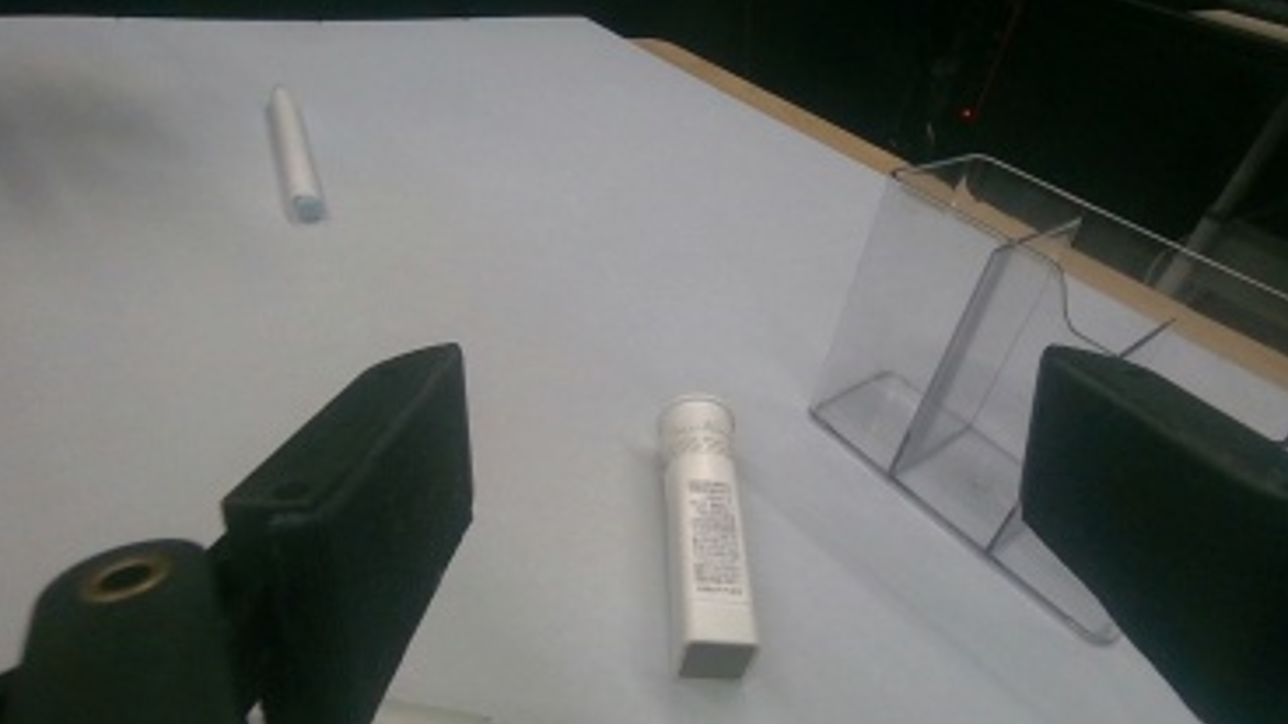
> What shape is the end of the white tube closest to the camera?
It is a flat, squared-off end.
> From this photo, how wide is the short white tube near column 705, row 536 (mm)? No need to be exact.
21 millimetres
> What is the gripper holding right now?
Nothing, its jaws are open
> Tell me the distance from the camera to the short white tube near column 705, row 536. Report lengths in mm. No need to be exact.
210 millimetres
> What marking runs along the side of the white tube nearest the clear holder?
Lines of small dark print
